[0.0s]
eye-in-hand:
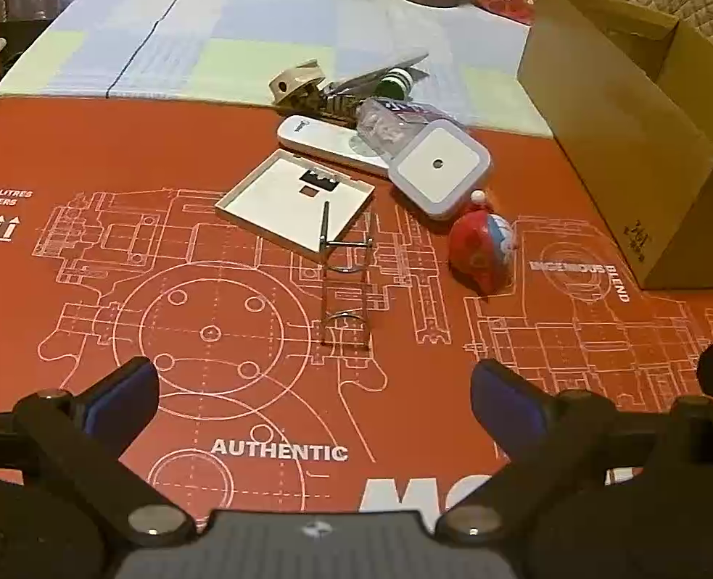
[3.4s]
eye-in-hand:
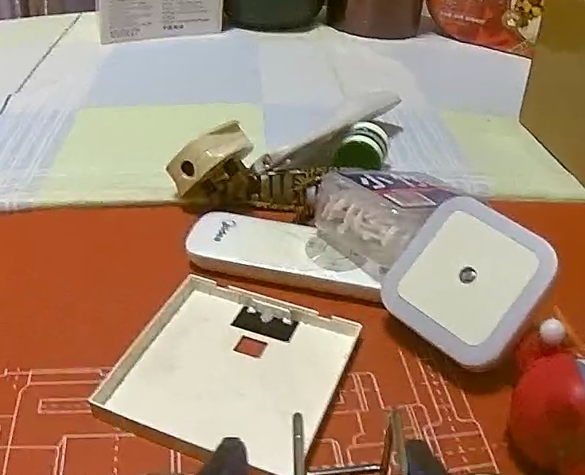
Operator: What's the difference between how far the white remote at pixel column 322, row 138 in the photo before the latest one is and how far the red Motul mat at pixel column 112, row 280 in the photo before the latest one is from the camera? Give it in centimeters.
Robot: Roughly 11.2 cm.
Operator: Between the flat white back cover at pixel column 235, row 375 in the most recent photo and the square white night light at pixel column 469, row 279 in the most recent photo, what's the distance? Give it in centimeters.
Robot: Just about 10.7 cm.
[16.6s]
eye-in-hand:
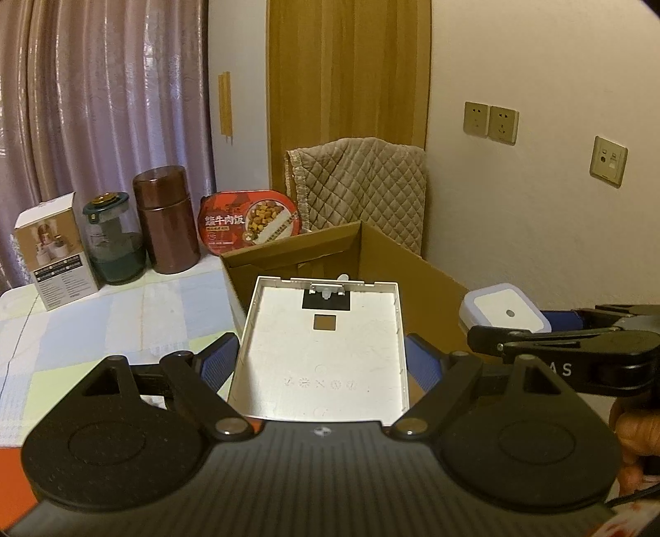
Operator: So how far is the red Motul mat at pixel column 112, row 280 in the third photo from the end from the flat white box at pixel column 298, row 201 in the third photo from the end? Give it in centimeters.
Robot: It's about 14.8 cm.
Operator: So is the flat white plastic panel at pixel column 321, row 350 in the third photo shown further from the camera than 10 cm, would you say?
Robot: Yes.
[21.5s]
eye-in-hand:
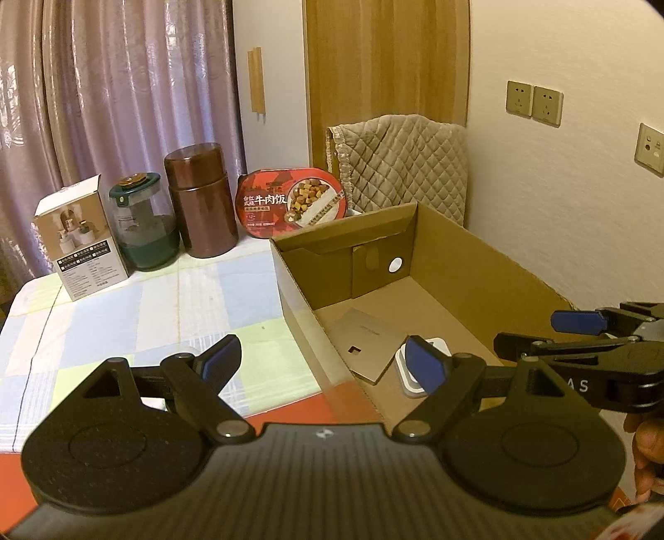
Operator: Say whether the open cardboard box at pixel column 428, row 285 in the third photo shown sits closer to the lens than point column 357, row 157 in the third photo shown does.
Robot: Yes.
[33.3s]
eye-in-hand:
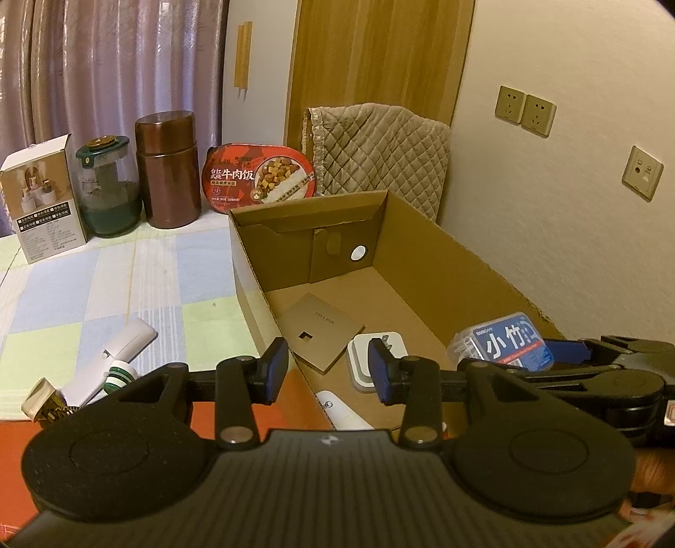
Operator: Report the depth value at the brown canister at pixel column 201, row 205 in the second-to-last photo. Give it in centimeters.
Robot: 49.9 cm.
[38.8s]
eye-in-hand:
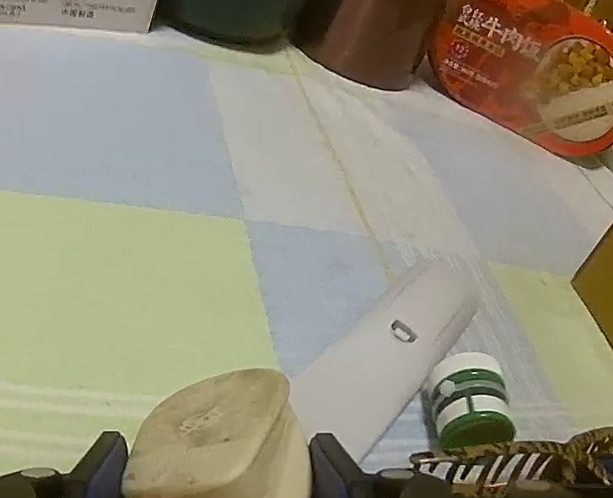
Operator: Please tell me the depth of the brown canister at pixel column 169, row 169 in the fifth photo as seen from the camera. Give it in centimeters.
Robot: 45.2 cm or so.
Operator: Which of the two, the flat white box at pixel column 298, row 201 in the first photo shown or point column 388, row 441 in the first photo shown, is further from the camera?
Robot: The flat white box at pixel column 298, row 201 in the first photo shown is the farther one.
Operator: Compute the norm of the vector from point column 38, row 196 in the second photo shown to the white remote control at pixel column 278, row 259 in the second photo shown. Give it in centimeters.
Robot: Roughly 16.7 cm.
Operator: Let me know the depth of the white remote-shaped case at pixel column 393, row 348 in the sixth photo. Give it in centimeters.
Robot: Somewhere near 24.3 cm.
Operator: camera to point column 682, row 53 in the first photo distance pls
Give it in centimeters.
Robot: Approximately 54.3 cm.
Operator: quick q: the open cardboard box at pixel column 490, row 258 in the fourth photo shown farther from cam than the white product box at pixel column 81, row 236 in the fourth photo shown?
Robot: No.
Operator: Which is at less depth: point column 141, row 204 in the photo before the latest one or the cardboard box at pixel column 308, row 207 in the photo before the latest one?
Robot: Going with the cardboard box at pixel column 308, row 207 in the photo before the latest one.
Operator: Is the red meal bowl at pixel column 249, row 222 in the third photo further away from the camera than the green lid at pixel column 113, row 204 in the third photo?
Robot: Yes.
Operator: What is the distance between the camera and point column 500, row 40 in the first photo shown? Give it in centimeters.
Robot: Point column 500, row 40 in the first photo shown sits about 67.1 cm away.
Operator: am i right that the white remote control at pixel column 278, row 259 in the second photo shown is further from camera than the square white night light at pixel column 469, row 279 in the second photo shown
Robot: Yes.
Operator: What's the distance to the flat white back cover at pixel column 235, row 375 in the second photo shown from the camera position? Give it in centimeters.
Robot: The depth is 24.3 cm.
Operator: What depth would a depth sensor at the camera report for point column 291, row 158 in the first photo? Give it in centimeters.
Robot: The depth is 42.3 cm.
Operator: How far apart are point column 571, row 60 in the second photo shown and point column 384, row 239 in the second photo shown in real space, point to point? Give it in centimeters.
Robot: About 24.7 cm.
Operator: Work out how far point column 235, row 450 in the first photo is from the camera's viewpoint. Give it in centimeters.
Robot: Its depth is about 26.4 cm.
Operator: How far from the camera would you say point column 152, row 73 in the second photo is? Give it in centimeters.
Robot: Approximately 51.5 cm.
